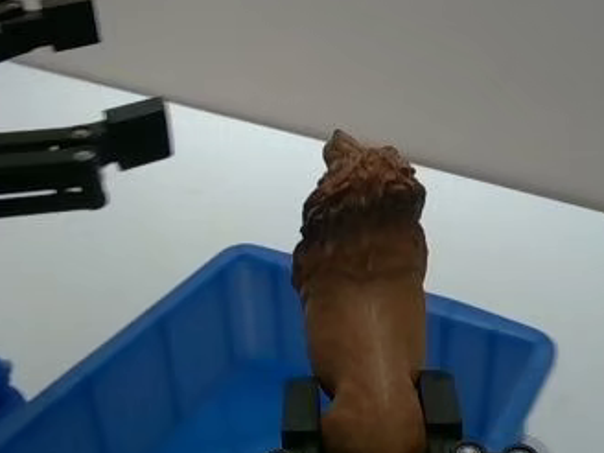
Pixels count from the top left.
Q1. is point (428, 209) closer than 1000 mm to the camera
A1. Yes

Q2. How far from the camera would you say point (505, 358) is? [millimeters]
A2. 324 mm

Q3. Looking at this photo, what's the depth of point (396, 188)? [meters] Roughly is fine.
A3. 0.17 m

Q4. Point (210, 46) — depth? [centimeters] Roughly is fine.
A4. 71 cm

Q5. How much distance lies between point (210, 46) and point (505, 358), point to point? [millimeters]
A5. 487 mm

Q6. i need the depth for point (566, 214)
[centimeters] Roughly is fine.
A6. 54 cm

